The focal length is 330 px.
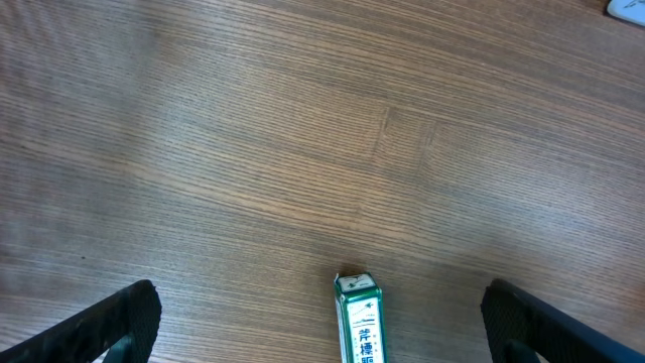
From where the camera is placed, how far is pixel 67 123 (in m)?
0.216

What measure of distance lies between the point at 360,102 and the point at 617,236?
0.241 m

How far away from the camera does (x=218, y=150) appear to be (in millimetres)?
228

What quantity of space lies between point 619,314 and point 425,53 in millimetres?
274

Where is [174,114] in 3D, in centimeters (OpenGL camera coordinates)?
(-10.1, 4.6, -22.2)

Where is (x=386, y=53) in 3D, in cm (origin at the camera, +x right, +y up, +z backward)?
(4.5, 9.1, -23.2)

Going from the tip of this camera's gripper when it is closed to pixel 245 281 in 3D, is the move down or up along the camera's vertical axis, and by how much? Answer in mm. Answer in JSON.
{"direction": "down", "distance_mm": 39}

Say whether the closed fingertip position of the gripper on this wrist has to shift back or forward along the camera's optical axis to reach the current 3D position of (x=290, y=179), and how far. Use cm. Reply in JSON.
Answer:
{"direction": "forward", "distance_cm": 14.0}

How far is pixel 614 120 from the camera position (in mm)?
255

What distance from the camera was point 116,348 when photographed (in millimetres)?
81

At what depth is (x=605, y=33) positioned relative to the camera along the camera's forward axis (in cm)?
24.6

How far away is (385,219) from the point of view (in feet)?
0.805

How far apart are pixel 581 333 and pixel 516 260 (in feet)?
0.739

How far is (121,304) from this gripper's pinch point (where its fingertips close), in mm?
51

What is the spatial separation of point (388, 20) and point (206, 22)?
0.410 ft

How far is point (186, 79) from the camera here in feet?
0.723

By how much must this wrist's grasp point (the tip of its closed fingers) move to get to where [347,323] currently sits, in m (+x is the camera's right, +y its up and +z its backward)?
(0.017, -0.063, -0.128)

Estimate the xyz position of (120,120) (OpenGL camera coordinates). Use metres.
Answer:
(-0.137, 0.042, -0.219)

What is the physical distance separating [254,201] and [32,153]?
0.149 m

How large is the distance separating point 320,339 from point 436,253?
11.1 centimetres

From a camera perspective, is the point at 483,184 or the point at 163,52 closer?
the point at 163,52

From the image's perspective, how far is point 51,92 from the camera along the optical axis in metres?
0.213

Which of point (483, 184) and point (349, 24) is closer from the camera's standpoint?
point (349, 24)

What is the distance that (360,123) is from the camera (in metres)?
0.235
